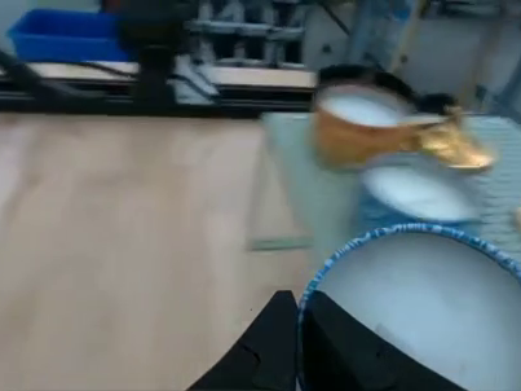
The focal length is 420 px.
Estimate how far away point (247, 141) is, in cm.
55.5
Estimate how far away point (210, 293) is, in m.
0.362
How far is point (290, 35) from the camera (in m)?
2.124
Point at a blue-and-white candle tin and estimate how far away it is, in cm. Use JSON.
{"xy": [414, 192], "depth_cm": 20.4}
